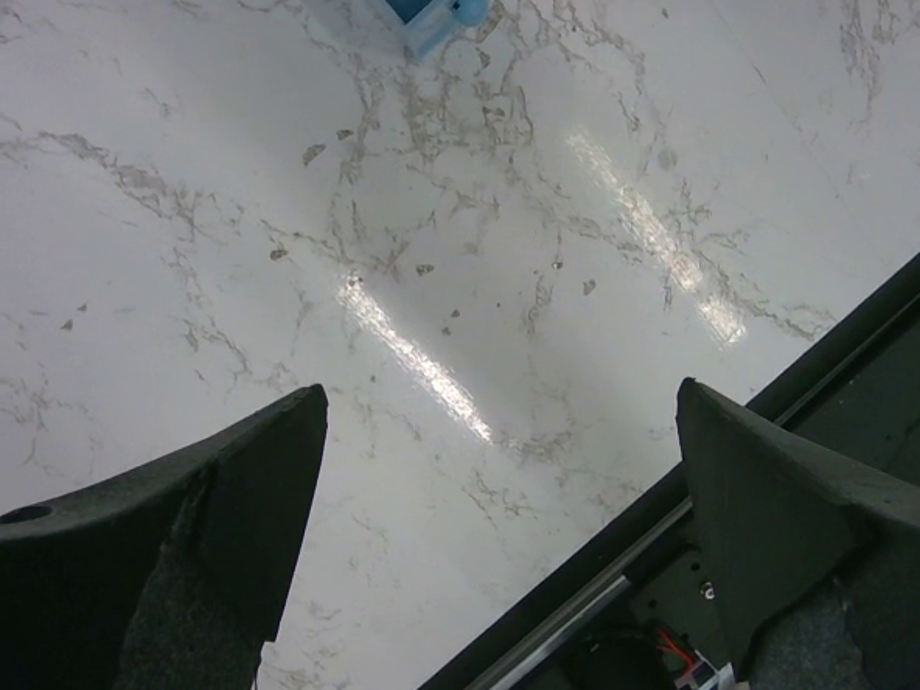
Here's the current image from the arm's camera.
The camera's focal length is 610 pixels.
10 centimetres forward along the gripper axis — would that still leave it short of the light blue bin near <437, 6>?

Yes.

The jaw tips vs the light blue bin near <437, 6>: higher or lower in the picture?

In the picture, the jaw tips appear lower than the light blue bin near <437, 6>.

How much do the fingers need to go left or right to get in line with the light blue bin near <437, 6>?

Close to 29 millimetres to the left.

